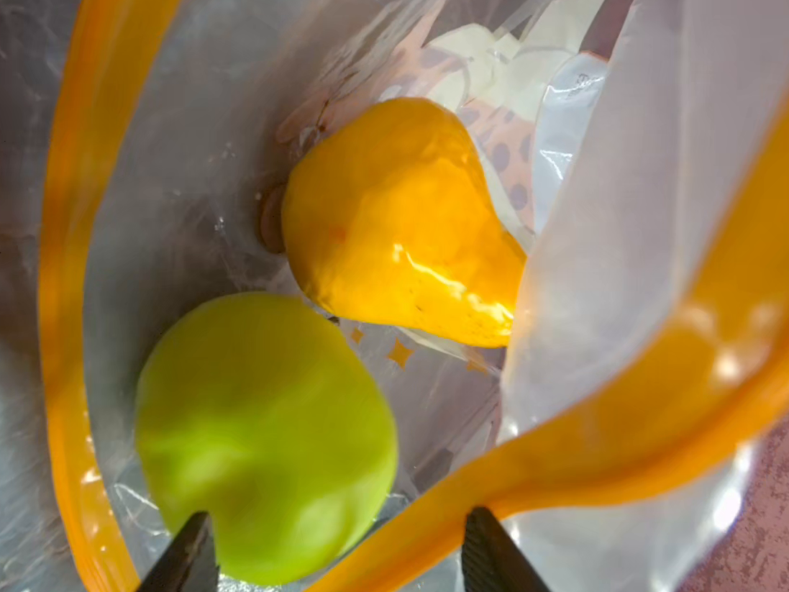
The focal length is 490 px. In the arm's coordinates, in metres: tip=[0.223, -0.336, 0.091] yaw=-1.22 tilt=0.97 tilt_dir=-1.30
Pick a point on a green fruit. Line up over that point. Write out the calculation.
Green fruit: at (265, 429)
Spot straight below the gripper: (167, 410)
Offset right in the image ≈ 0.012 m
Offset up in the image ≈ -0.004 m
Image right, in the arm's axes = (cos(yaw), sin(yaw)) = (cos(-1.22), sin(-1.22)) = (0.344, -0.939)
Image up, in the arm's axes = (-sin(yaw), cos(yaw)) = (0.939, 0.344)
Move = offset right × image right + offset up × image up = 0.012 × (0.344, -0.939) + (-0.004) × (0.939, 0.344) = (0.000, -0.013) m
Goal = tip + move = (0.223, -0.336) + (0.000, -0.013) = (0.223, -0.349) m
Length of the move = √(0.000² + (-0.013)²) = 0.013 m
Lined up before moving (within 0.02 m)? 0.013 < 0.02, so yes
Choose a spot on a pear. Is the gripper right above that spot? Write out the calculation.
Pear: at (395, 219)
Spot straight below the gripper: (167, 410)
Offset right in the image ≈ 0.071 m
Offset up in the image ≈ 0.027 m
Image right, in the arm's axes = (cos(yaw), sin(yaw)) = (cos(-1.22), sin(-1.22)) = (0.344, -0.939)
Image up, in the arm's axes = (-sin(yaw), cos(yaw)) = (0.939, 0.344)
Move = offset right × image right + offset up × image up = 0.071 × (0.344, -0.939) + 0.027 × (0.939, 0.344) = (0.050, -0.057) m
Goal = tip + move = (0.223, -0.336) + (0.050, -0.057) = (0.273, -0.393) m
Length of the move = √(0.050² + (-0.057)²) = 0.076 m
Lined up (within 0.02 m)? 0.076 ≥ 0.02, so no
